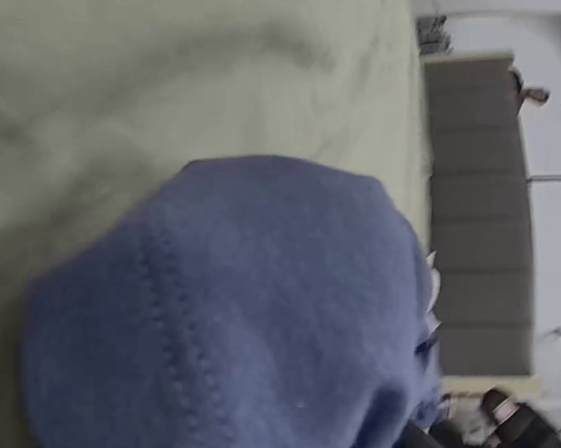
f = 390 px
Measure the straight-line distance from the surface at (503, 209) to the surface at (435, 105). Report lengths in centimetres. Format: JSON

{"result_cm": 45.1}

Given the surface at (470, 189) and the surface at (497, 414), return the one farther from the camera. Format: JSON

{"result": "surface at (470, 189)"}

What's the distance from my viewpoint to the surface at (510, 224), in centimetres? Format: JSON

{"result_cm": 109.1}

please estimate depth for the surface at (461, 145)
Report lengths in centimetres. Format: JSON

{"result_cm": 121.8}

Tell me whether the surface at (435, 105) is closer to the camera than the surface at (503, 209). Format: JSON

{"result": false}

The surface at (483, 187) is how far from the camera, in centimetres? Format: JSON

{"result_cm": 115.5}

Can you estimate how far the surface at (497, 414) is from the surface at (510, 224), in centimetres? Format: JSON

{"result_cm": 91.0}

